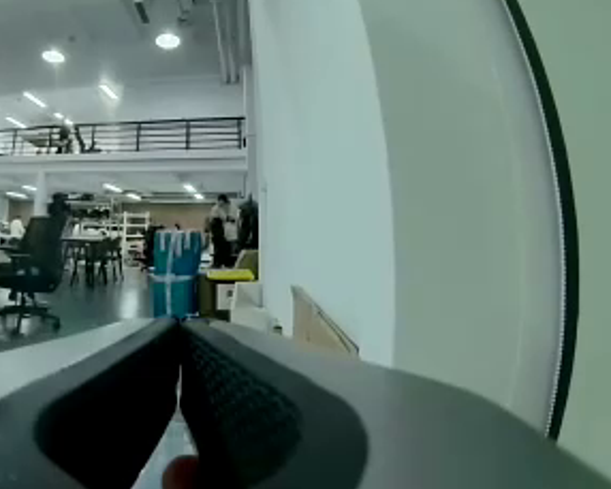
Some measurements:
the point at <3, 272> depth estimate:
1968mm
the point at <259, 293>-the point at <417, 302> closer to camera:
the point at <417, 302>
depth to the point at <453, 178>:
355mm
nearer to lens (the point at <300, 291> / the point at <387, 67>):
the point at <387, 67>
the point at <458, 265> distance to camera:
357mm
